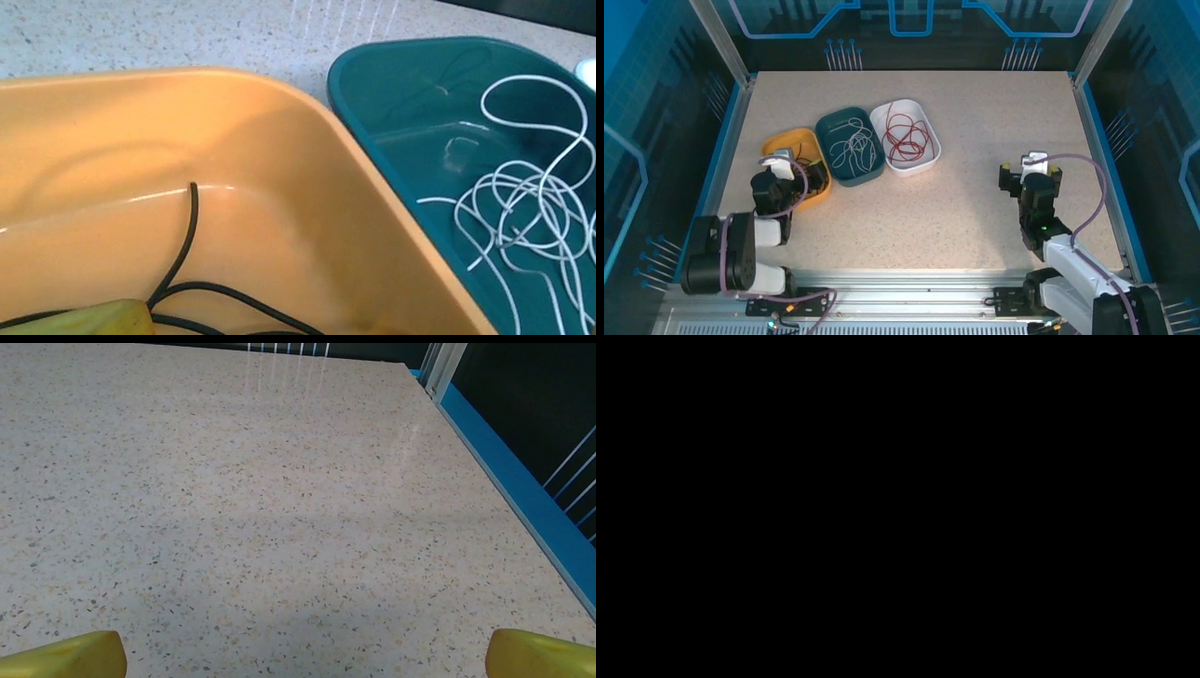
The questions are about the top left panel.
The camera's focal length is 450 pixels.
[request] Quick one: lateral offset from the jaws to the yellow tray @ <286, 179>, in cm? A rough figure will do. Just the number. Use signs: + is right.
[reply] -4
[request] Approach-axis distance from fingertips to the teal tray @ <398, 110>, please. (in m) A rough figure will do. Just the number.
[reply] 0.19
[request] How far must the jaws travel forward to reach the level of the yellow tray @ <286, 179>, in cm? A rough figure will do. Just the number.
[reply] 12
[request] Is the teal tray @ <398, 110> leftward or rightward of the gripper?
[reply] right
